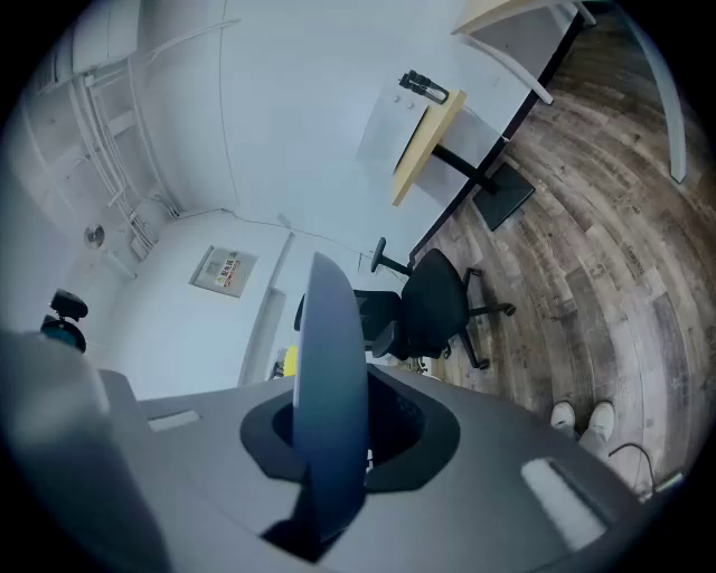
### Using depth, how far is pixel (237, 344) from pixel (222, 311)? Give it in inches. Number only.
13.4

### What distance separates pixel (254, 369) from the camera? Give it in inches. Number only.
46.9

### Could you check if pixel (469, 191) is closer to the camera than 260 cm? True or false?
true

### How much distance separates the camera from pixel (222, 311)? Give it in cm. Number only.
126.6

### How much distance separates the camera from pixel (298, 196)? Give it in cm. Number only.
150.7

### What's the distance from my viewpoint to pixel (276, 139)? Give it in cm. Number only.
103.9

